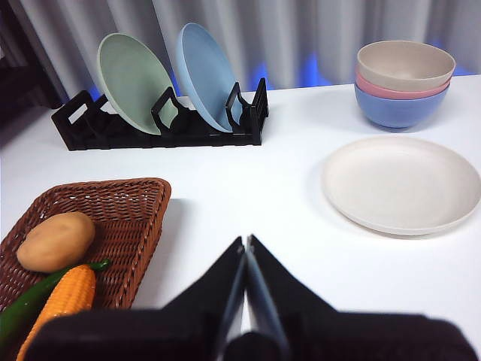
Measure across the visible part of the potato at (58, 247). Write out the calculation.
True span ~ 6.1 cm
Opposite edges: (45, 220), (67, 265)
Span in pixels = sqrt((67 - 45)**2 + (265 - 220)**2) = 50 px
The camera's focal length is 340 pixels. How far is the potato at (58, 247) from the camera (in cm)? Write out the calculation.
Distance = focal length * true span / span in pixels = 340 * 6.1 / 50 = 41.5 cm
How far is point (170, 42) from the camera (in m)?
0.73
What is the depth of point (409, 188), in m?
0.47
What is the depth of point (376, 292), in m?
0.36
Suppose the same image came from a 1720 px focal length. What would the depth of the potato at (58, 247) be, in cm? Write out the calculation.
Distance = focal length * true span / span in pixels = 1720 * 6.1 / 50 = 209.8 cm
